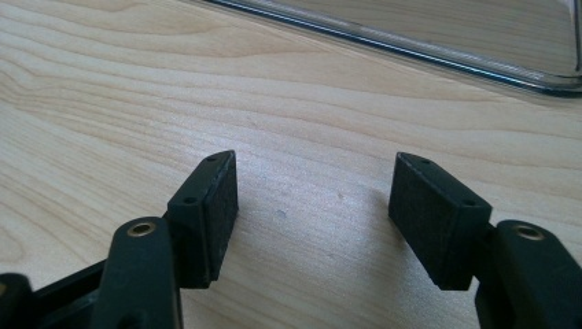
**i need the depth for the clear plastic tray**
Close to 0.150 metres.

